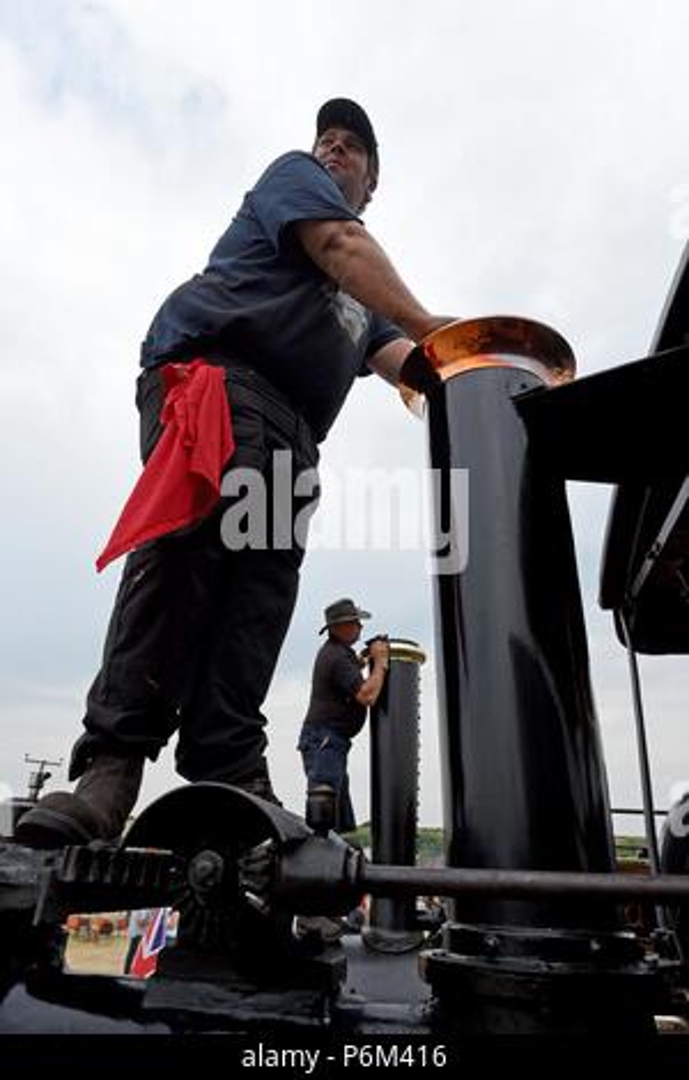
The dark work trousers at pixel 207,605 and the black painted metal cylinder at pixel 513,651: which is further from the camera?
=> Looks like the dark work trousers.
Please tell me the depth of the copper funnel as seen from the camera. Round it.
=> 6 ft or so.
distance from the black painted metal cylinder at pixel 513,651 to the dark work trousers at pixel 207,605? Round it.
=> That's roughly 3 ft.
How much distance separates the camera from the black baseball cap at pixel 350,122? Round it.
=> Maybe 10 ft.
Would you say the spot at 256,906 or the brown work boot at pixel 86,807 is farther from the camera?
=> The brown work boot at pixel 86,807 is further.
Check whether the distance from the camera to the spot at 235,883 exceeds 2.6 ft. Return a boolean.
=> true
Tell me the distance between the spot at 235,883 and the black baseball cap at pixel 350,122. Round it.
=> The distance is about 8 ft.
